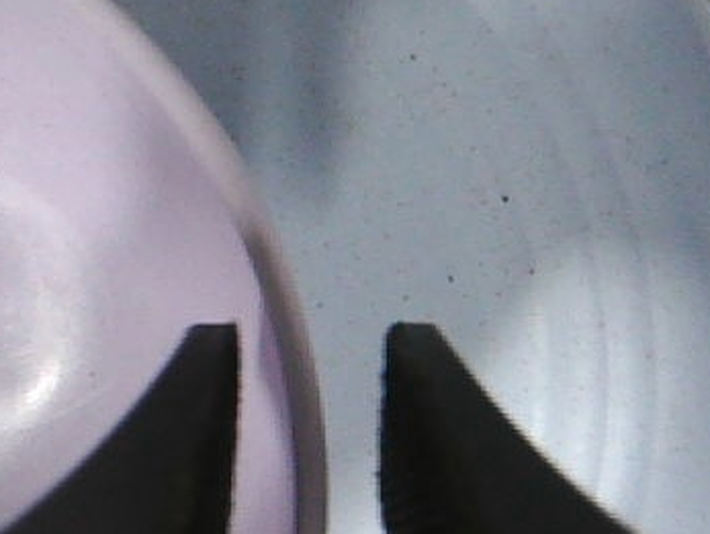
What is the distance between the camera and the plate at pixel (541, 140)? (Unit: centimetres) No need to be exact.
15 cm

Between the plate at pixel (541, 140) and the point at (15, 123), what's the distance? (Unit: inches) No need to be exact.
3 in

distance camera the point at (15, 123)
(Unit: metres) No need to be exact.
0.15 m

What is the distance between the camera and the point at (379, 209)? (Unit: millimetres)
153 mm

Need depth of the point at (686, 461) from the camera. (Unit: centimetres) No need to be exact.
15 cm

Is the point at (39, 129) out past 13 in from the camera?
nope

